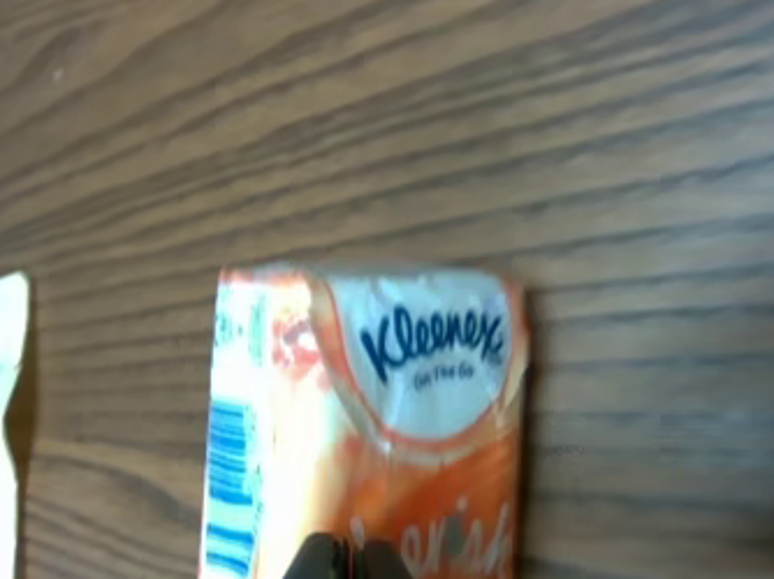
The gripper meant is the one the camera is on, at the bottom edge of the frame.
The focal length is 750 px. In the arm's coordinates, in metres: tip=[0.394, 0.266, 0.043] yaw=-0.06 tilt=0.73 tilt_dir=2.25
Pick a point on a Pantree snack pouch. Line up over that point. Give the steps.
Pantree snack pouch: at (371, 360)
Where the gripper would land: (447, 535)
Gap right in the picture ≈ -0.005 m
Gap up in the picture ≈ 0.028 m
Picture right, in the arm's axes = (cos(yaw), sin(yaw)) = (cos(-0.06), sin(-0.06)) = (0.998, -0.060)
Picture up, in the arm's axes = (-sin(yaw), cos(yaw)) = (0.060, 0.998)
Move = gap right × picture right + gap up × picture up = -0.005 × (0.998, -0.060) + 0.028 × (0.060, 0.998) = (-0.003, 0.028) m
Goal = tip + move = (0.394, 0.266) + (-0.003, 0.028) = (0.391, 0.294) m
Distance to move = √((-0.003)² + 0.028²) = 0.028 m
Lined up to begin with (within 0.02 m)? 0.028 ≥ 0.02, so no
